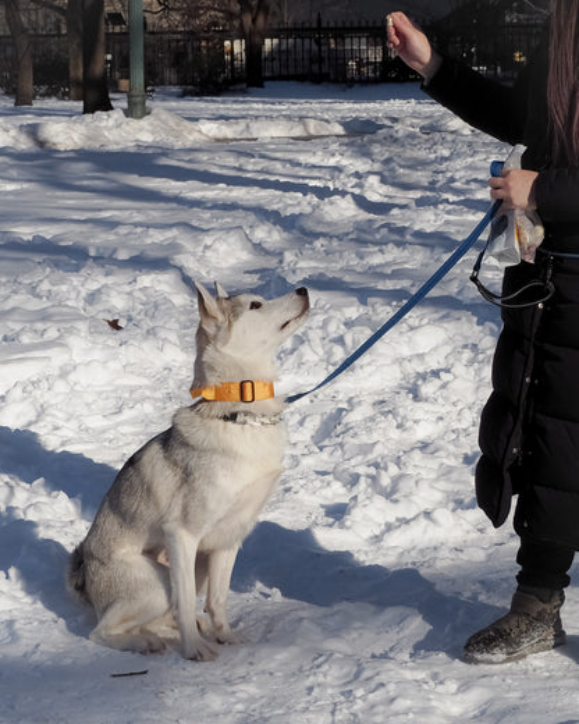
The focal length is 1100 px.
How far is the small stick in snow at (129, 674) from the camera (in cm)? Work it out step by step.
Edges: (110, 676), (148, 672)
True span ≈ 12.8 cm
Span in pixels = √((148 − 110)² + (676 − 672)²) = 38 px
Distance from the camera = focal length × true span / span in pixels = 1100 × 12.8 / 38 = 370.5 cm
